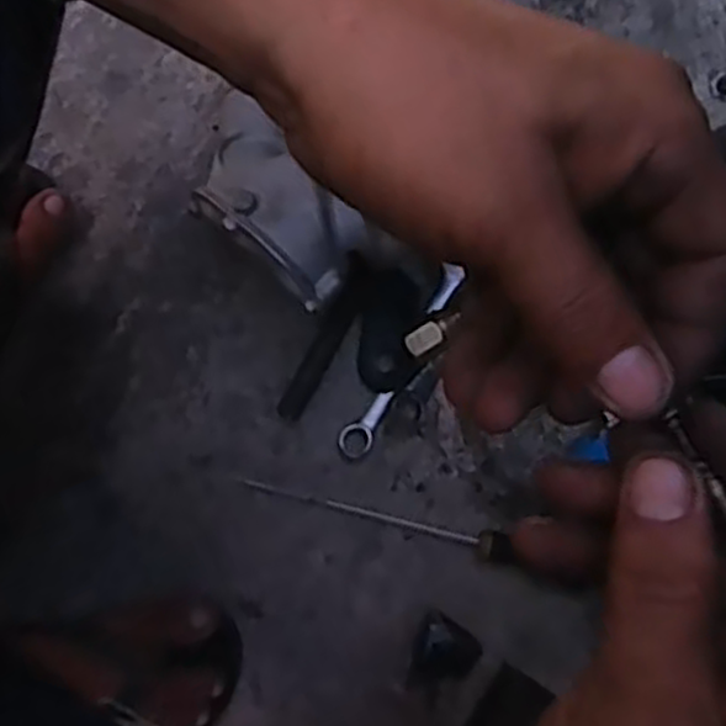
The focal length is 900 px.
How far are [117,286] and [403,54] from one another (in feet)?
1.60

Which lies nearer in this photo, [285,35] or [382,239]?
[285,35]

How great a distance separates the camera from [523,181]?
0.19 metres

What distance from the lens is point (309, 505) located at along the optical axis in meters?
0.62

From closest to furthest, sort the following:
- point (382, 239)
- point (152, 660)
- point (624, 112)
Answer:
point (624, 112)
point (382, 239)
point (152, 660)

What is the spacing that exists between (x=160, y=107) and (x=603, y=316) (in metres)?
0.53

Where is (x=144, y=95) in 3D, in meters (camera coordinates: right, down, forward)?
(-0.162, -0.199, 0.653)

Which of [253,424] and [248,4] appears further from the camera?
[253,424]

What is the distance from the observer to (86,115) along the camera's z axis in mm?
649

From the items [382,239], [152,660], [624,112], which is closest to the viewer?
[624,112]

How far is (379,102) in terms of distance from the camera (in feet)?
0.62

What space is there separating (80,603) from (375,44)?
530mm

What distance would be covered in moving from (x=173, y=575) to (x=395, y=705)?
168 mm

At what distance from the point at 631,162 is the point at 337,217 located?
337 mm

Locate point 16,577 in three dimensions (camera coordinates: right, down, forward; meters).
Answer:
(-0.231, 0.141, 0.627)

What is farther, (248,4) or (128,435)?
(128,435)

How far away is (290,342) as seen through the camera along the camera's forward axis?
620mm

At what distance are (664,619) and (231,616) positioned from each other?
469 millimetres

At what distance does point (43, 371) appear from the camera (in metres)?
0.63

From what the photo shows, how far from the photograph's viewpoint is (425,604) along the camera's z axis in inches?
23.68

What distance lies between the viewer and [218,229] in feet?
2.08

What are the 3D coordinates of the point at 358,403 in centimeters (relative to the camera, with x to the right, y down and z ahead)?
(-0.3, 2.7, 61.9)

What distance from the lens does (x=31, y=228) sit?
622 millimetres
